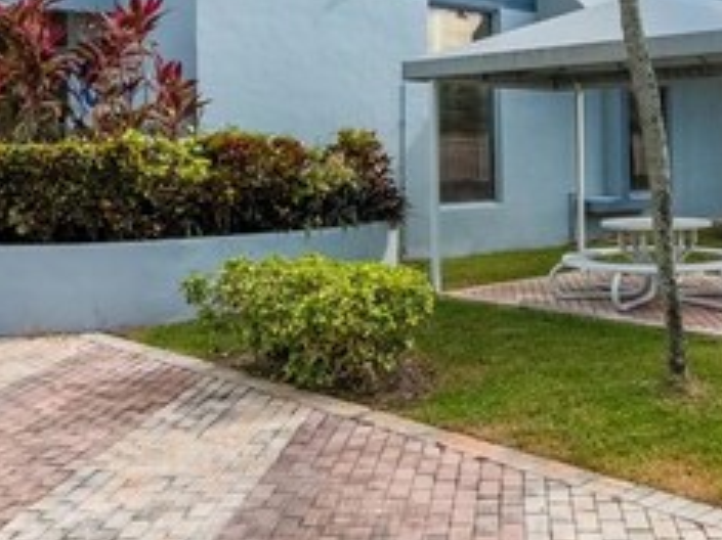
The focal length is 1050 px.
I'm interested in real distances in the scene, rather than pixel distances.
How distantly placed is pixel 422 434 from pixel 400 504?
120cm

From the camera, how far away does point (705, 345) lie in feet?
27.4

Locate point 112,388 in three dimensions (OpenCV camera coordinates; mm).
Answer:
(-1773, 830, 8308)

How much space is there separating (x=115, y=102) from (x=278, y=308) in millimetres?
4968

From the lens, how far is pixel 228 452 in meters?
6.54

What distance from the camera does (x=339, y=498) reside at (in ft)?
18.5

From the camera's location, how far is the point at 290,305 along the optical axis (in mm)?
7976

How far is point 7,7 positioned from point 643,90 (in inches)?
343

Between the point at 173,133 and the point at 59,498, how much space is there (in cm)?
659

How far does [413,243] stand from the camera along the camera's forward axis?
15.2 metres

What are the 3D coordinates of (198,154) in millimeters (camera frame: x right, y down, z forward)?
(-1594, -1185, 10933)

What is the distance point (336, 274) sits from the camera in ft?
26.6

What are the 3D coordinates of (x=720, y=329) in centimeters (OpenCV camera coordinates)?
(313, 53, 896)

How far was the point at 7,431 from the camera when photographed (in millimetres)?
7322

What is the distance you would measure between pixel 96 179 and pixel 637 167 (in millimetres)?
9921

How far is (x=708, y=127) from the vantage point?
1828 cm

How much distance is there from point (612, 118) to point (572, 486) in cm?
1255

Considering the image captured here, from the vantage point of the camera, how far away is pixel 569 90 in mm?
14062
